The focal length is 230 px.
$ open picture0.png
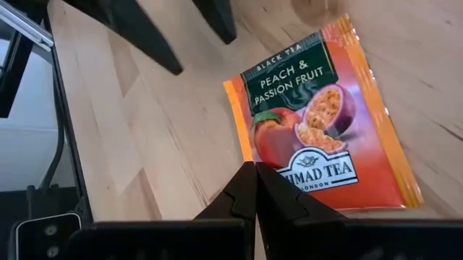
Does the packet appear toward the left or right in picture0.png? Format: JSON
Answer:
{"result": "right"}
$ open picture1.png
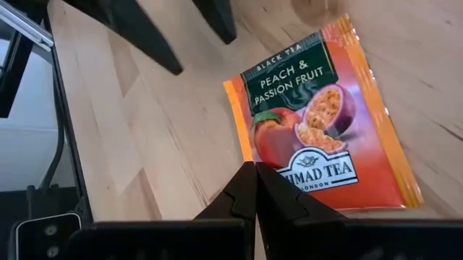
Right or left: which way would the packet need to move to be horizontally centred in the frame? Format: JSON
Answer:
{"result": "left"}
